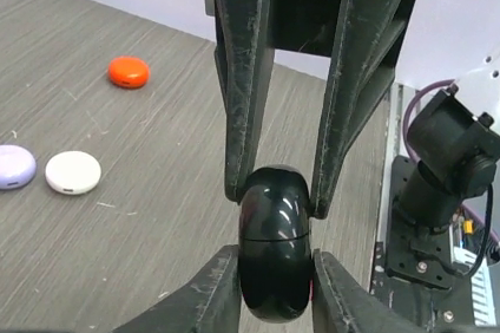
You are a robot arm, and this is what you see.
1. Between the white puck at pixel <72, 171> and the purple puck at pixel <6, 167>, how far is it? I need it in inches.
About 2.2 inches.
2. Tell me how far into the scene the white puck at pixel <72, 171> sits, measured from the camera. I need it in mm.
I'd estimate 437 millimeters.
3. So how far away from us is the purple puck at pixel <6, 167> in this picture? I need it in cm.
41.9 centimeters from the camera.
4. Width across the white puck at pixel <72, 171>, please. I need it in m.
Best guess: 0.049 meters.
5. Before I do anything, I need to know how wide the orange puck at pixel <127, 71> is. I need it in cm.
About 4.8 centimeters, judging by the image.
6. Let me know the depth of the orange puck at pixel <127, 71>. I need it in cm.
Maybe 57.2 centimeters.
